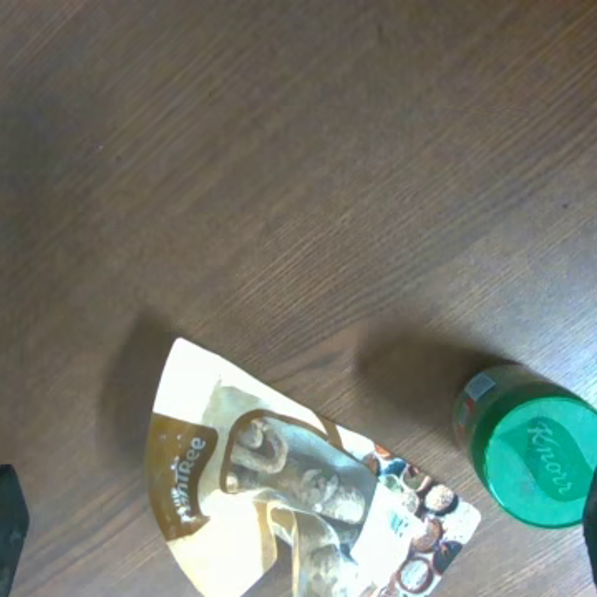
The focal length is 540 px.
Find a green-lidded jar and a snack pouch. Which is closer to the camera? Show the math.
Green-lidded jar: at (538, 438), depth ≈ 25.4 cm
Snack pouch: at (261, 473), depth ≈ 31.3 cm
Compare the depths: 25.4 < 31.3
Closer: green-lidded jar
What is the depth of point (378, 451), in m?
0.342
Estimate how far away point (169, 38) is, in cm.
33.9
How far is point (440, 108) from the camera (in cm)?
32.8
